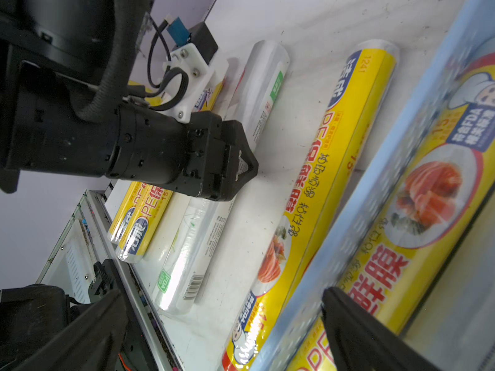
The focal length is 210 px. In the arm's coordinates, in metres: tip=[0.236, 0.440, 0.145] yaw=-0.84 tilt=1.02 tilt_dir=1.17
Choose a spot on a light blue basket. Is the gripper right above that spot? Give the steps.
Light blue basket: at (290, 329)
Where the gripper would land: (287, 292)
Error right in the image ≈ 0.012 m
Error up in the image ≈ -0.017 m
Image right, in the arm's axes = (cos(yaw), sin(yaw)) = (cos(-0.84), sin(-0.84)) = (0.667, -0.745)
Image up, in the arm's axes = (-sin(yaw), cos(yaw)) = (0.745, 0.667)
Move = error right × image right + error up × image up = 0.012 × (0.667, -0.745) + (-0.017) × (0.745, 0.667) = (-0.005, -0.020) m
New position = tip + move = (0.236, 0.440) + (-0.005, -0.020) = (0.231, 0.420) m
Length of the move = √((-0.005)² + (-0.020)²) = 0.021 m
Lined up (within 0.02 m)? 0.021 ≥ 0.02, so no
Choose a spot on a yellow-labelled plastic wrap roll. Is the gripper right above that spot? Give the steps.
Yellow-labelled plastic wrap roll: at (133, 244)
Where the gripper would land: (287, 292)
Error right in the image ≈ -0.220 m
Error up in the image ≈ 0.051 m
Image right, in the arm's axes = (cos(yaw), sin(yaw)) = (cos(-0.84), sin(-0.84)) = (0.667, -0.745)
Image up, in the arm's axes = (-sin(yaw), cos(yaw)) = (0.745, 0.667)
Move = error right × image right + error up × image up = -0.220 × (0.667, -0.745) + 0.051 × (0.745, 0.667) = (-0.109, 0.198) m
New position = tip + move = (0.236, 0.440) + (-0.109, 0.198) = (0.127, 0.638) m
Length of the move = √((-0.109)² + 0.198²) = 0.226 m
Lined up (within 0.02 m)? 0.226 ≥ 0.02, so no
